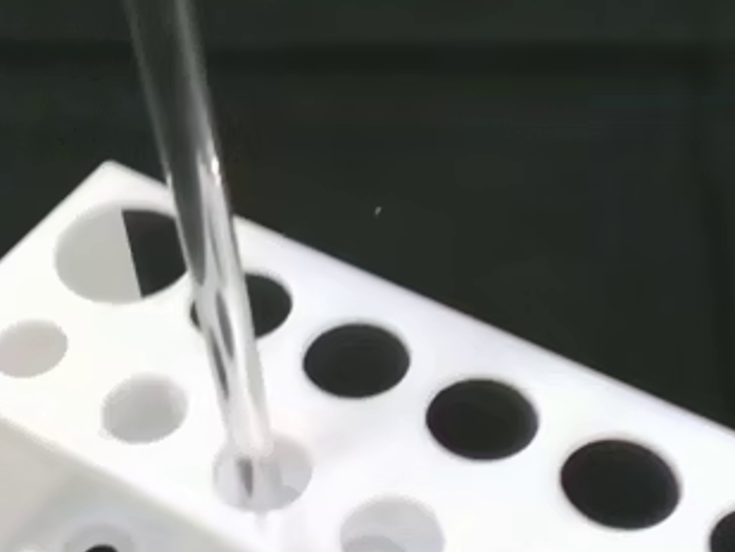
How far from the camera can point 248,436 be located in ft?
0.824

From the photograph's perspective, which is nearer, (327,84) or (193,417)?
(193,417)

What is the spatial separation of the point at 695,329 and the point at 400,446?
0.158 metres

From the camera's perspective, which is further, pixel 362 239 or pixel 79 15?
pixel 79 15

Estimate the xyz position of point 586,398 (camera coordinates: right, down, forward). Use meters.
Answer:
(0.042, 0.024, 0.281)

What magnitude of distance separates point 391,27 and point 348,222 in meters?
0.096

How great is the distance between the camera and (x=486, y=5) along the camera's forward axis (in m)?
0.511

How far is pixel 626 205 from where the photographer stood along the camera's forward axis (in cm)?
44.2

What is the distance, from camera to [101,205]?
0.326 metres

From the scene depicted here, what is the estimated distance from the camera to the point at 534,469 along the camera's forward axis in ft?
0.888

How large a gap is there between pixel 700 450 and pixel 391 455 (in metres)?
0.057

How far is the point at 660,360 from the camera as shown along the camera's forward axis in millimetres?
401

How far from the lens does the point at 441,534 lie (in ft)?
0.870

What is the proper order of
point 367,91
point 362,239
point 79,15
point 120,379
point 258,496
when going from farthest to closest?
point 79,15, point 367,91, point 362,239, point 120,379, point 258,496

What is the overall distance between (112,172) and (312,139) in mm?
142

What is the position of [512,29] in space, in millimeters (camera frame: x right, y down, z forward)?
(50, -85, 502)

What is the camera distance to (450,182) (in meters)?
0.451

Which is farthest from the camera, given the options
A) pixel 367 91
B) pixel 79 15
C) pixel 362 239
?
pixel 79 15

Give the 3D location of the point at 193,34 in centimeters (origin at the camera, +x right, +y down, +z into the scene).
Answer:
(-2.1, -3.0, 17.9)

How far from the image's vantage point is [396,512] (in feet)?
0.907

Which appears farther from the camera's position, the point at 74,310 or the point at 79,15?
the point at 79,15

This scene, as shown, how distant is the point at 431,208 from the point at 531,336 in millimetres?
58

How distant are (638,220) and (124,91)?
176 mm
